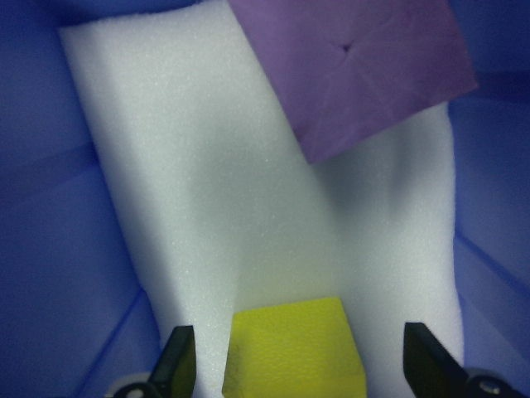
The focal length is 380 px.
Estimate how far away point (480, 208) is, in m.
0.174
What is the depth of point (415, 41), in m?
0.117
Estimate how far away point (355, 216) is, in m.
0.199
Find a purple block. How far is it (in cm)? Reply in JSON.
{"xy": [352, 66], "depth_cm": 11.9}
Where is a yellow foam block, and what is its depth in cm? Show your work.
Location: (290, 350)
Edges: (228, 347), (355, 347)
Apparent span = 355 - 228 = 127 px
Real span ~ 6.1 cm
Depth = focal length * real span / apparent span = 380 * 6.1 / 127 = 18.3 cm
